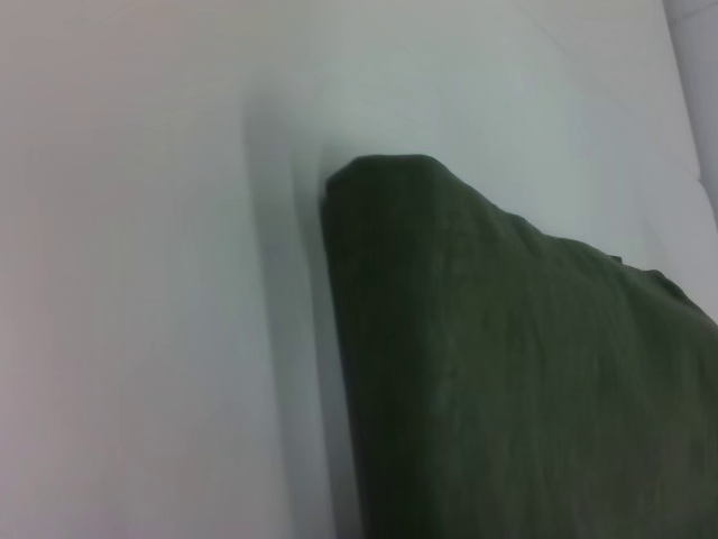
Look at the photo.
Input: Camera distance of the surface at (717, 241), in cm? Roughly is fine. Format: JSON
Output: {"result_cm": 66}
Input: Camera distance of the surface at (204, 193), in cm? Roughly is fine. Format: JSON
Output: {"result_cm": 18}
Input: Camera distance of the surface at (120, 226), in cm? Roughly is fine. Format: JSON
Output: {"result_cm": 16}
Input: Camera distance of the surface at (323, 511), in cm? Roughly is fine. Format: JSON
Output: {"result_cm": 18}
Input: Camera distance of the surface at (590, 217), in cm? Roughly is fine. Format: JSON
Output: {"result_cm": 40}
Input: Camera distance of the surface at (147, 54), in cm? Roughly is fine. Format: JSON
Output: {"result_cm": 17}
